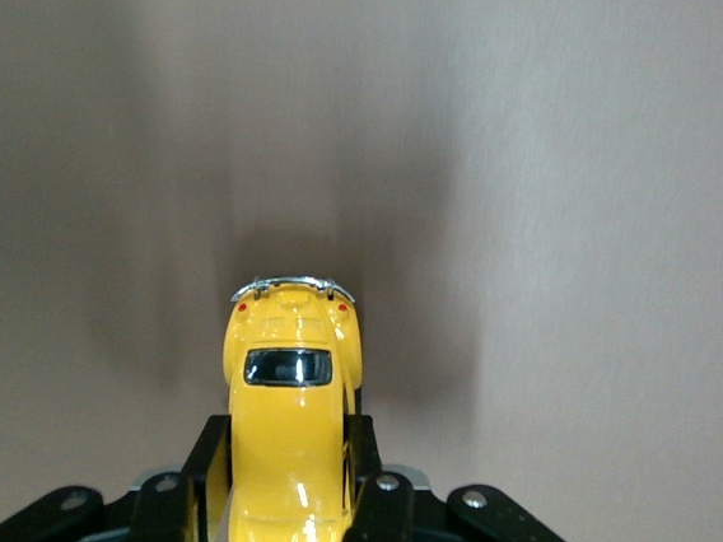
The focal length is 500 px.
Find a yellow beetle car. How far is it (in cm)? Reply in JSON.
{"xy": [292, 353], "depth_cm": 14.6}
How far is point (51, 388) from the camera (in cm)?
19.6
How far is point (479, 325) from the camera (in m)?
0.164
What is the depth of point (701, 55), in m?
0.140
